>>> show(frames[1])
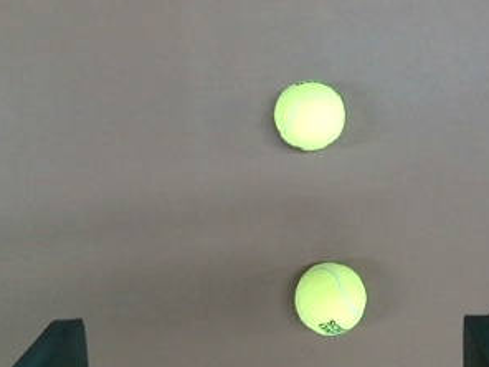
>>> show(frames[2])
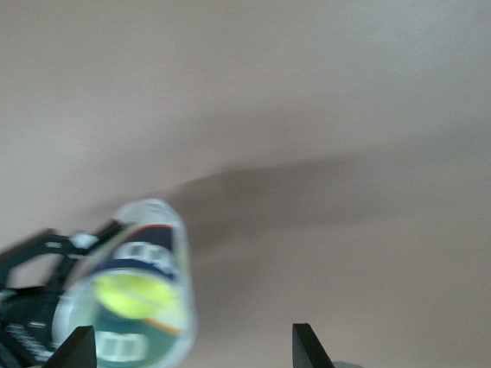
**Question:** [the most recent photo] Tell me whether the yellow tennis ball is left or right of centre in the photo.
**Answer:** left

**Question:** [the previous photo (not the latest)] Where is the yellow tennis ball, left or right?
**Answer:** right

